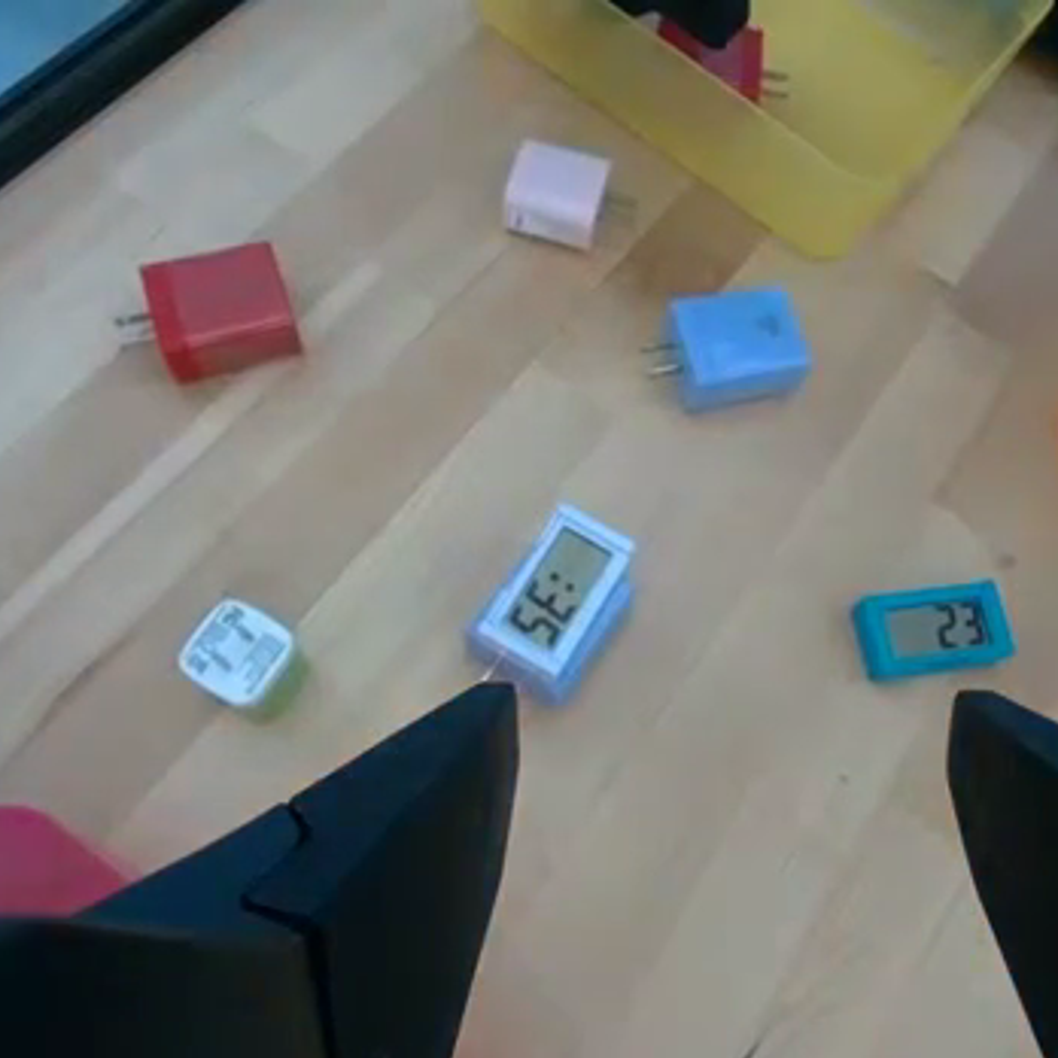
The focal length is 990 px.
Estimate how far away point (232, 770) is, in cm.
37.2
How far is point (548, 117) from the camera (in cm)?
50.3
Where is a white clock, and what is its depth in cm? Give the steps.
Pixel: (557, 597)
Edges: (514, 573), (608, 635)
Span in the image = √((608 - 514)² + (635 - 573)²) = 113 px
Physical span ≈ 4.4 cm
Distance = focal length · physical span / span in the image = 990 · 4.4 / 113 = 38.5 cm
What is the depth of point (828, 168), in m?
0.44
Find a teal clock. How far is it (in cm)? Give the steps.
Pixel: (940, 627)
Edges: (859, 640), (1007, 618)
Span in the image = √((1007 - 859)² + (640 - 618)²) = 150 px
Physical span ≈ 6.6 cm
Distance = focal length · physical span / span in the image = 990 · 6.6 / 150 = 43.6 cm
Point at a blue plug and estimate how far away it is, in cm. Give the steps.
Pixel: (734, 345)
Edges: (671, 360), (801, 329)
Span in the image = √((801 - 671)² + (360 - 329)²) = 134 px
Physical span ≈ 6.1 cm
Distance = focal length · physical span / span in the image = 990 · 6.1 / 134 = 45.1 cm
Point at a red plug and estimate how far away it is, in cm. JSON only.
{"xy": [220, 311], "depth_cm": 40.8}
